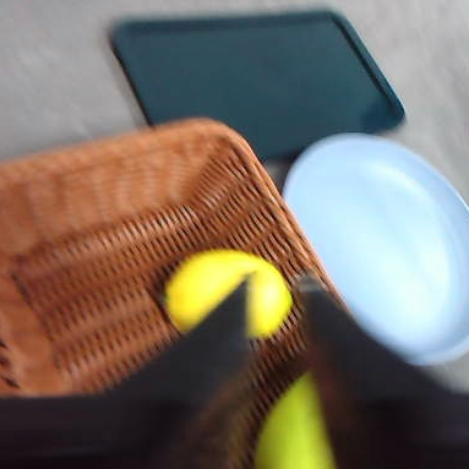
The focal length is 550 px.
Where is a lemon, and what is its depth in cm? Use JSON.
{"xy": [207, 278], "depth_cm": 32.8}
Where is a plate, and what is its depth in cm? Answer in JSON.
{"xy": [397, 239], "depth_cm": 49.2}
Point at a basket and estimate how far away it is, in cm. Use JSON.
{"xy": [63, 243], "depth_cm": 35.9}
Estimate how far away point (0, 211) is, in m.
0.320
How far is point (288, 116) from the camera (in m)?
0.510
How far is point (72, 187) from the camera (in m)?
0.345
